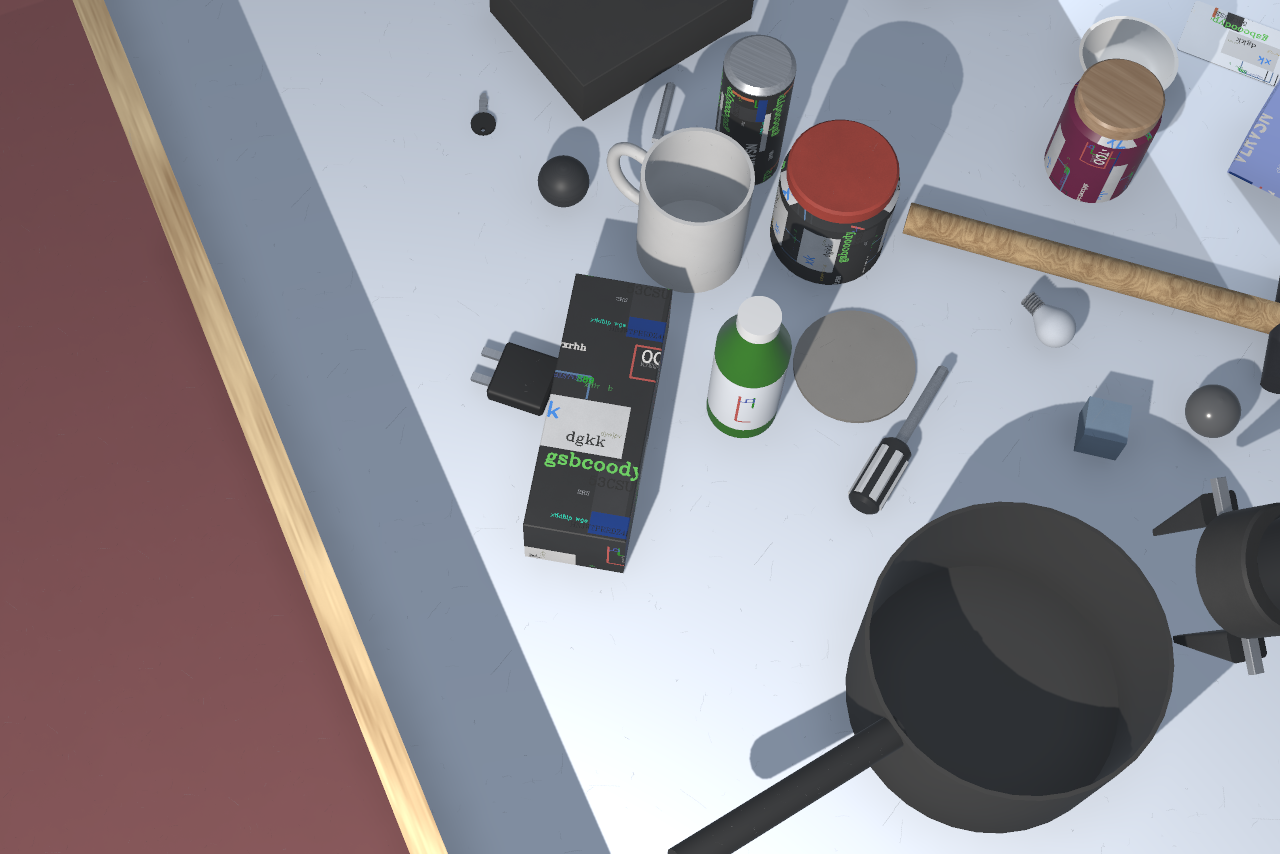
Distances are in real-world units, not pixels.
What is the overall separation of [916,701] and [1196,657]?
0.673 feet

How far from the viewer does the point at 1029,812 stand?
1.203 m

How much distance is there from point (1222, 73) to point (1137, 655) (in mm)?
532

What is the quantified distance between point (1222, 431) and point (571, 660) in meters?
0.504

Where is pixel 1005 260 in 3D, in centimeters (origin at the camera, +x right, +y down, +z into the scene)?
(28.1, -12.8, 143.9)

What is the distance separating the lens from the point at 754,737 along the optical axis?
1.293 metres

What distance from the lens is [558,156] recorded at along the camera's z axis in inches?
56.53

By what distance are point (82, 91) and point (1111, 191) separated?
1483 mm

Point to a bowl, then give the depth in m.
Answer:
[1131,46], 1.530 m

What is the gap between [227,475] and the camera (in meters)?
2.222

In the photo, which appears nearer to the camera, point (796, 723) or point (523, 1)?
point (796, 723)

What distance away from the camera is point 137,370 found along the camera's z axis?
227.3cm

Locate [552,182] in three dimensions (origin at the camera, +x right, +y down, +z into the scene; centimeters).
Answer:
(-6.7, -18.6, 142.5)

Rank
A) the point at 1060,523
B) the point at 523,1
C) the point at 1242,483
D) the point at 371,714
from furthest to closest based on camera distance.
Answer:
the point at 523,1 → the point at 1242,483 → the point at 1060,523 → the point at 371,714

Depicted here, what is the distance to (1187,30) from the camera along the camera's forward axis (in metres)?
1.543

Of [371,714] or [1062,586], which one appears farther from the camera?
[1062,586]

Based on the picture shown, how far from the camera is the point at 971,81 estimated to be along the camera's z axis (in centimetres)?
151.7

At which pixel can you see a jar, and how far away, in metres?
(835, 202), 1.344 metres

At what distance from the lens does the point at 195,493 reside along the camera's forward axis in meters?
2.211
